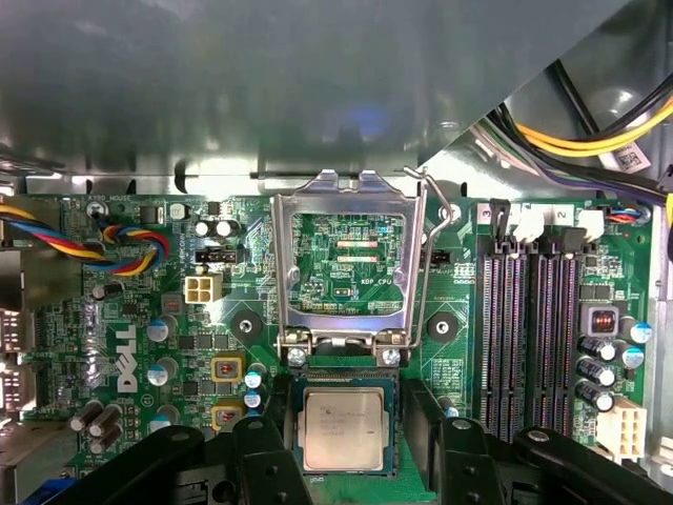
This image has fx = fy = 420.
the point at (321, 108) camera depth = 3.1 in
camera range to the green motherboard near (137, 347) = 6.3 in
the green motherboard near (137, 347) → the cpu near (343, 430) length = 3.3 in
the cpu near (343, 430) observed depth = 6.1 in
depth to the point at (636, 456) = 5.9 in
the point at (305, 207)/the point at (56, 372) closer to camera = the point at (305, 207)
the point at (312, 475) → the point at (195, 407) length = 2.1 in
